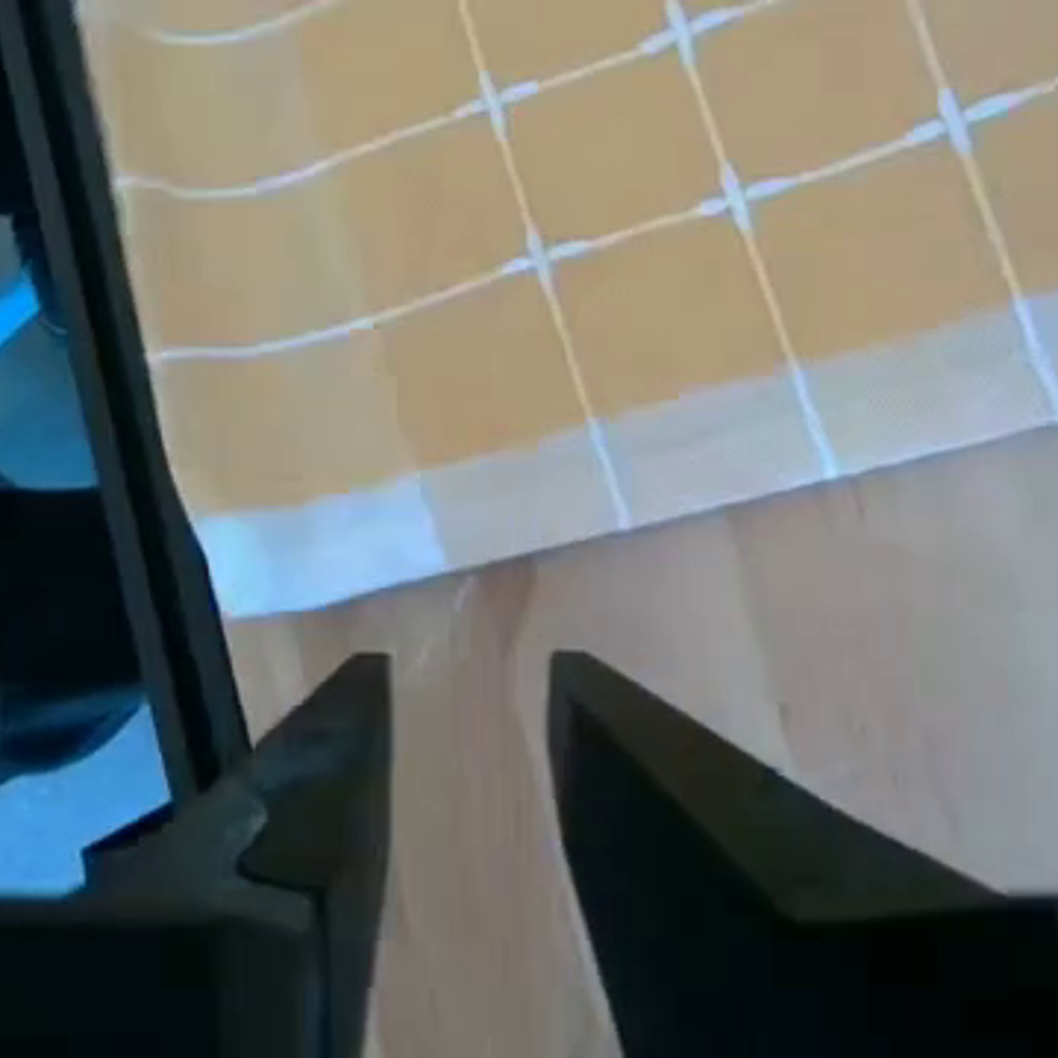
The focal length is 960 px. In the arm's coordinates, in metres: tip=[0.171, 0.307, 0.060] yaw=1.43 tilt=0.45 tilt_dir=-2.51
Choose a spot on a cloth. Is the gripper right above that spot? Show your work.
Cloth: at (627, 263)
Spot straight below the gripper: (567, 620)
Gap right in the picture ≈ 0.009 m
Gap up in the picture ≈ 0.063 m
Picture right, in the arm's axes = (cos(yaw), sin(yaw)) = (cos(1.43), sin(1.43)) = (0.140, 0.990)
Picture up, in the arm's axes = (-sin(yaw), cos(yaw)) = (-0.990, 0.140)
Move = gap right * picture right + gap up * picture up = 0.009 * (0.140, 0.990) + 0.063 * (-0.990, 0.140) = (-0.061, 0.018) m
Goal = tip + move = (0.171, 0.307) + (-0.061, 0.018) = (0.110, 0.325) m
Distance to move = sqrt((-0.061)^2 + 0.018^2) = 0.064 m
Lined up (within 0.02 m)? 0.064 >= 0.02, so no
